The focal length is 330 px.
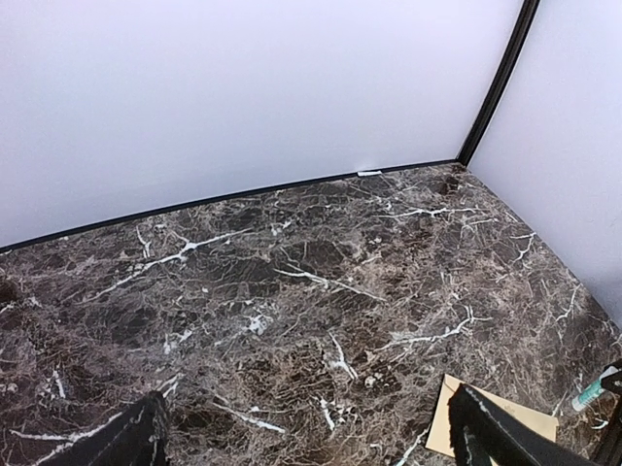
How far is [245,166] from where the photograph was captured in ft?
1.91

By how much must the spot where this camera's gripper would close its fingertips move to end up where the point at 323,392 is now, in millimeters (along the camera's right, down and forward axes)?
(21, 131, 269)

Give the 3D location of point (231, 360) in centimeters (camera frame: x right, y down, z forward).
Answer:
(-8.4, 14.9, 37.1)

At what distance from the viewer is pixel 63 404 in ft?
0.92

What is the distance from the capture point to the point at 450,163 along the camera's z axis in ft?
2.76

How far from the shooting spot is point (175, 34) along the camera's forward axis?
1.202 feet

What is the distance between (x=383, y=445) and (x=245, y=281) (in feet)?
0.92

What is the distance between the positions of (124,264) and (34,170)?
20.6 centimetres

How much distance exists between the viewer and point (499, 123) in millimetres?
788

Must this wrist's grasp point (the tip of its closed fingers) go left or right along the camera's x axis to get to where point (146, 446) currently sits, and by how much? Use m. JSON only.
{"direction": "left", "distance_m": 0.048}

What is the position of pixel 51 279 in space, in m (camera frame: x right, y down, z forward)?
(-0.366, 0.064, 0.387)

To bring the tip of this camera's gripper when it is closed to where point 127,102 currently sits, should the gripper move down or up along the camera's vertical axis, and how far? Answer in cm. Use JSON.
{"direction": "up", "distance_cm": 23.9}

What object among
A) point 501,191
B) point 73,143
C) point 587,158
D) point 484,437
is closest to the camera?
point 484,437

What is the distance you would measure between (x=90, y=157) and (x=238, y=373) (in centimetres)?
37.1

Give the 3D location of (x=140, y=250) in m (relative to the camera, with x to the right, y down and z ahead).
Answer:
(-0.242, 0.024, 0.458)

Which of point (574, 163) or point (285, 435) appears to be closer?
point (285, 435)

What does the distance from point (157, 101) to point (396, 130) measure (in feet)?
1.66

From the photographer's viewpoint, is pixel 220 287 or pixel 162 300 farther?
pixel 220 287

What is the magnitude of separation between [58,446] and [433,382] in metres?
0.46

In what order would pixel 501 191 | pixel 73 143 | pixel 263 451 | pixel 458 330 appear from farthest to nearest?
pixel 501 191
pixel 458 330
pixel 73 143
pixel 263 451

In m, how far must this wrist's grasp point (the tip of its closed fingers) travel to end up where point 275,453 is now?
0.28

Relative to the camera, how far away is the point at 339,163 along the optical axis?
0.69 m

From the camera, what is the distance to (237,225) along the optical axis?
53.2 centimetres

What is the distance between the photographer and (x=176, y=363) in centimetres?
35.4

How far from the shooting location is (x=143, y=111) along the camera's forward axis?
1.375ft

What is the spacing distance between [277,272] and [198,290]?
116mm

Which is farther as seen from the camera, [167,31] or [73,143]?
[73,143]
